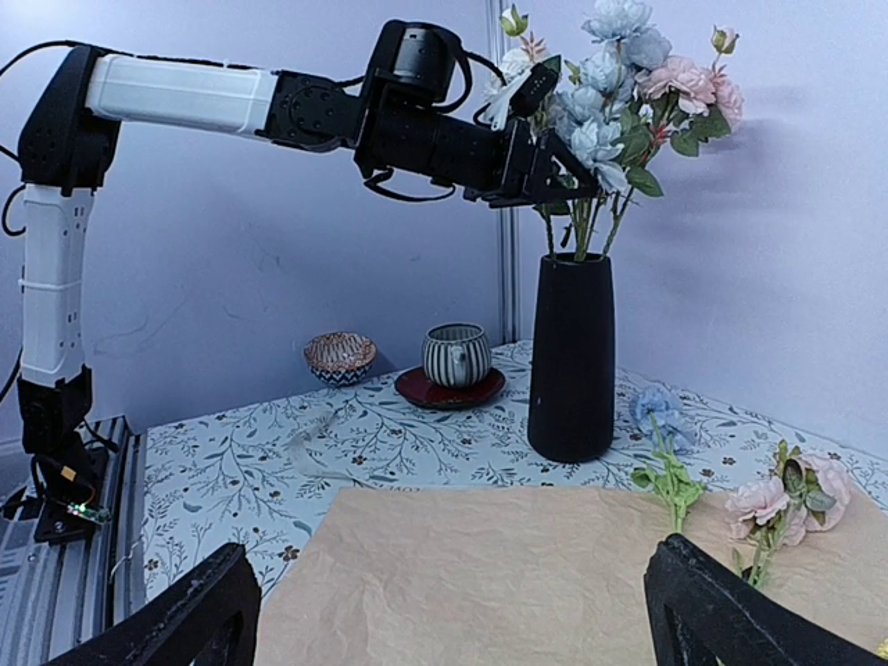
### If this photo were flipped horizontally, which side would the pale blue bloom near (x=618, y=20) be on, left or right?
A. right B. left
B.

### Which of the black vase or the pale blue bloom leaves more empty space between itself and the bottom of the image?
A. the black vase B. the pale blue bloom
B.

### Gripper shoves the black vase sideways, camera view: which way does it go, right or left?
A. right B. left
A.

